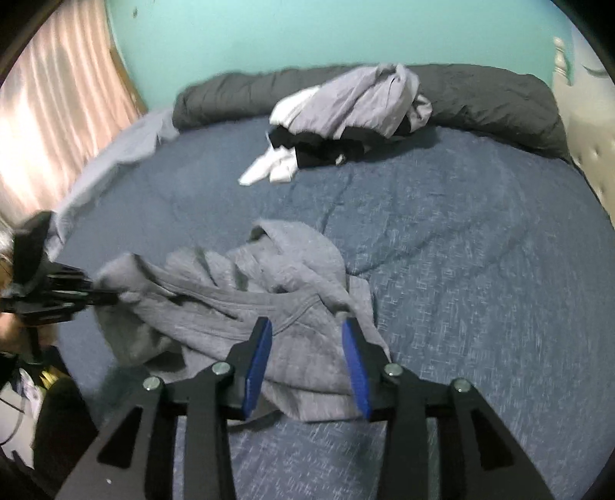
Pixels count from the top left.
Operator: what is distance of the spot at <120, 289> to the camera
1) 114.0 cm 2) 21.5 cm 3) 65.3 cm 4) 37.4 cm
Robot: 2)
Operator: Between the spot at <337, 177> and the spot at <318, 78>, which is further from where the shot was taken?
1) the spot at <318, 78> 2) the spot at <337, 177>
Robot: 1)
Operator: is the spot at <375, 320> nearer to camera compared to the spot at <350, 102>
1) No 2) Yes
Robot: 2)
Operator: Roughly how far is the spot at <375, 320> from the spot at <318, 78> in the actual scene?
1) 89.4 cm 2) 174.2 cm
Robot: 1)
Operator: Tell me which of the spot at <141, 212> and the spot at <461, 162> is more distant from the lens.
1) the spot at <461, 162> 2) the spot at <141, 212>
Robot: 2)
Operator: How far would I have to move to get from the spot at <350, 102> to the spot at <141, 212> in a straight line?
1) 115.5 cm 2) 41.4 cm 3) 69.1 cm
Robot: 3)
Operator: Please give distance of the spot at <337, 177> from the spot at <120, 289>.
1) 91.9 cm 2) 176.8 cm 3) 47.8 cm
Robot: 3)
